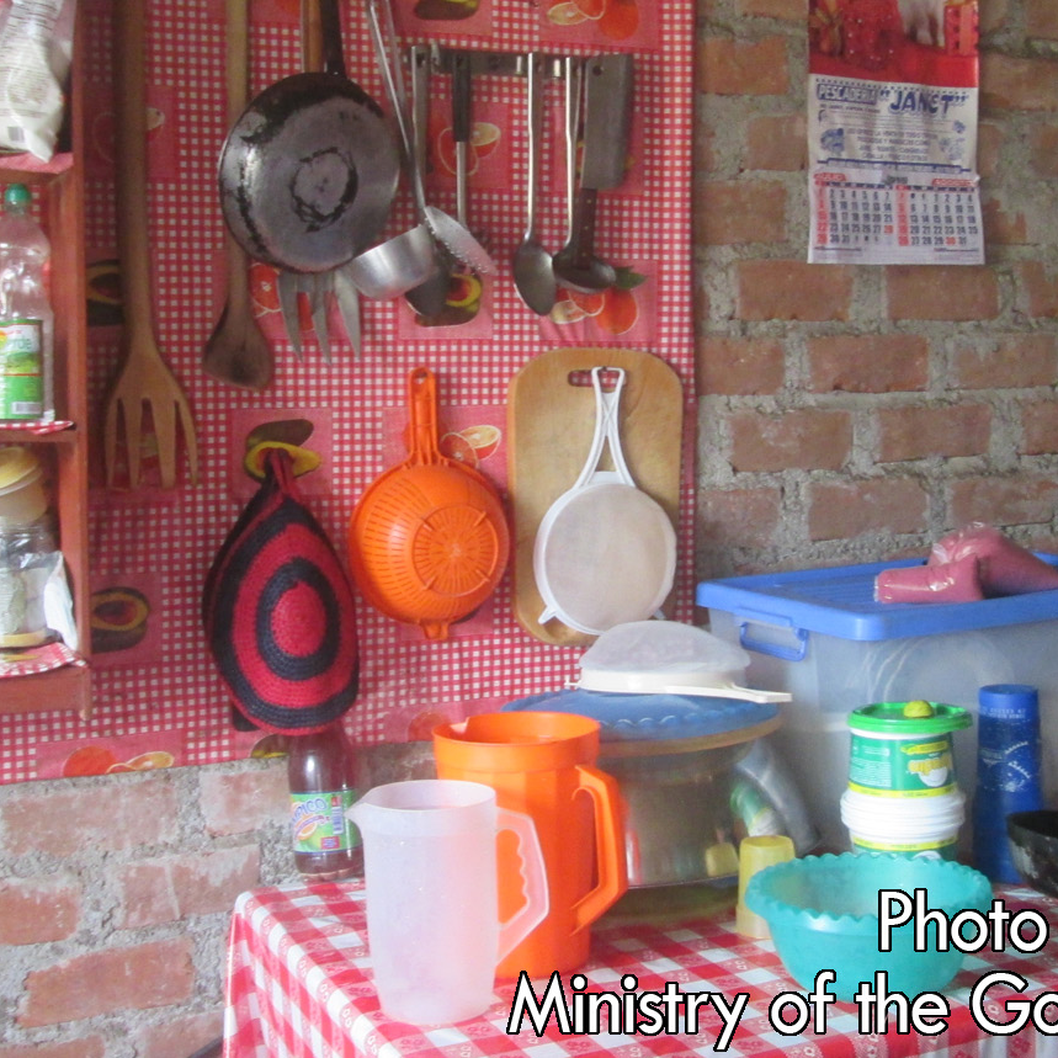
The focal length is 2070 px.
Q: What does the pot lid seen at column 662, row 717 measure lengthwise? Use cm. A rough figure will do. Don't use digits.
A: Twenty-seven centimetres
Q: How long is the large metal pot seen at column 690, row 780 at its longest point? Use cm. A rough figure will do. Don't use digits.
A: Thirty centimetres
Q: Estimate how far from the lens the orange plastic pitcher seen at column 558, row 817 is. Use cm. A rough figure will do. Don't use digits.
A: One hundred eighty-four centimetres
